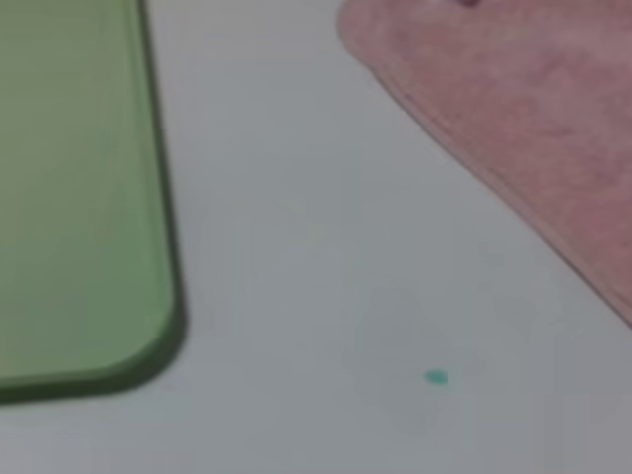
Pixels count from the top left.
Camera-to-point x=153, y=68 range? -> 469 mm
Does point x=204, y=39 appear deeper in the image than point x=480, y=366? Reply YES or NO. -> YES
Point x=317, y=115 further away than point x=285, y=423? Reply YES or NO. -> YES
which one is more distant point x=206, y=129 or point x=22, y=411 -> Point x=206, y=129
